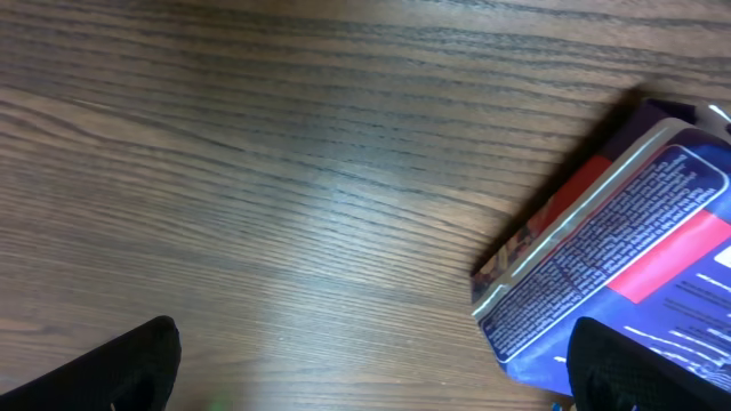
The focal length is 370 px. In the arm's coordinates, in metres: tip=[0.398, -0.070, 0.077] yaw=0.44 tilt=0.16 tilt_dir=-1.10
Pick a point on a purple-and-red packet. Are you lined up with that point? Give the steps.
Purple-and-red packet: at (615, 258)
Where the gripper would land: (364, 173)
Error right in the picture ≈ 0.086 m
Error up in the picture ≈ -0.005 m
Picture right, in the arm's axes = (cos(yaw), sin(yaw)) = (cos(0.44), sin(0.44)) = (0.905, 0.426)
Picture up, in the arm's axes = (-sin(yaw), cos(yaw)) = (-0.426, 0.905)
Move = error right × picture right + error up × picture up = 0.086 × (0.905, 0.426) + (-0.005) × (-0.426, 0.905) = (0.080, 0.032) m
Goal = tip + move = (0.398, -0.070) + (0.080, 0.032) = (0.478, -0.038) m
Distance to move = √(0.080² + 0.032²) = 0.086 m
Lined up (within 0.02 m)? 0.086 ≥ 0.02, so no
